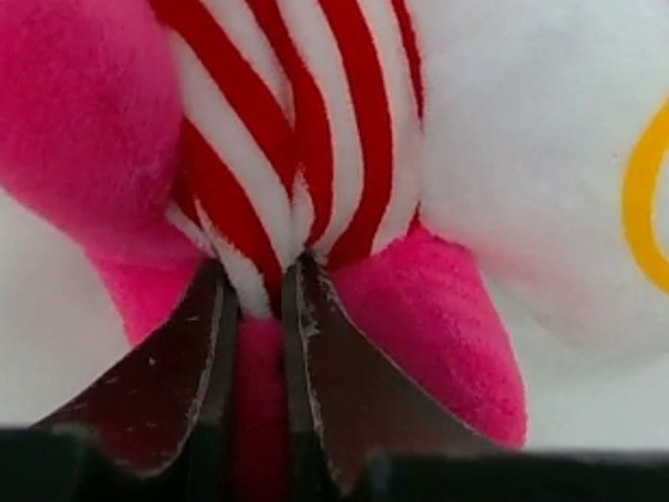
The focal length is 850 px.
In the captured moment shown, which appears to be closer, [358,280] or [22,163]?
[22,163]

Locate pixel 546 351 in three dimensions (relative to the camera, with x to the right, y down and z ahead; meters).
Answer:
(0.050, 0.024, 0.210)

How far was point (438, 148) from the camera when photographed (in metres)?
0.133

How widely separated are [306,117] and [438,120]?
2.3 cm

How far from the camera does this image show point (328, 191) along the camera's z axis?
12.5 cm

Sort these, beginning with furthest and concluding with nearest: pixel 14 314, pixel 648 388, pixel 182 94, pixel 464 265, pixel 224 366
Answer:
pixel 648 388, pixel 14 314, pixel 464 265, pixel 182 94, pixel 224 366

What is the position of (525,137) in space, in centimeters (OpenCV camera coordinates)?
(2.9, -1.8, 13.1)

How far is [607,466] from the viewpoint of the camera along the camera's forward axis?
1.40 inches

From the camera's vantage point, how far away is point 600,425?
0.215 m

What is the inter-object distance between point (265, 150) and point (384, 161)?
0.78 inches

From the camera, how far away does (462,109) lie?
131mm

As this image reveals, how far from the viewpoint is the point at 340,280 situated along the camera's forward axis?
0.133 meters

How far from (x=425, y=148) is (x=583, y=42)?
0.093 ft

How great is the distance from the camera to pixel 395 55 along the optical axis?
0.126 metres

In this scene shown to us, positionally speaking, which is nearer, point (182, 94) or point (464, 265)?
point (182, 94)

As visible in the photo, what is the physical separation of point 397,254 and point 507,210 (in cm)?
1.9

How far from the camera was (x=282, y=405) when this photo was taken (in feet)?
0.296

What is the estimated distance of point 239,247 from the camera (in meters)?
0.121

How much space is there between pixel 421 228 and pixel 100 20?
0.063 meters

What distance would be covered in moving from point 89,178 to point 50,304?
0.220 feet

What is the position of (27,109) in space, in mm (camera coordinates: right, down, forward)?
(-39, -18, 104)

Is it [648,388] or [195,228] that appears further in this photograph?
[648,388]

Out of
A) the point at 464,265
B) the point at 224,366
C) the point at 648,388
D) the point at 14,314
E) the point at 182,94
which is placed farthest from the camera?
the point at 648,388
